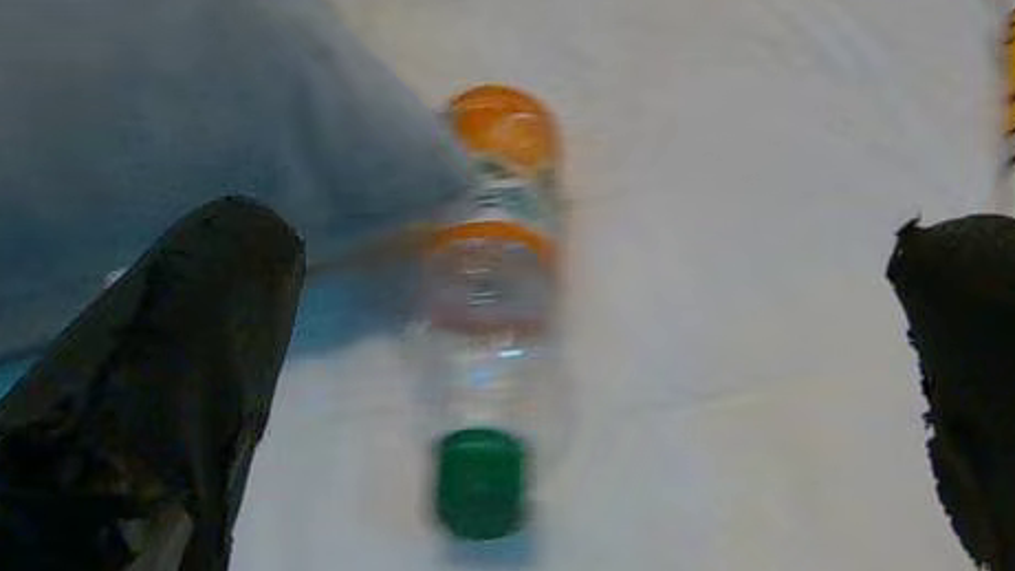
Is a small cleared corner of the counter enough for the green cap seen at x=481, y=464 if it's enough for the bottle seen at x=485, y=325? -> Yes.
If a list named the green cap seen at x=481, y=464 as the bulky one and the bottle seen at x=485, y=325 as the compact one, would the list contain an error? -> Yes.
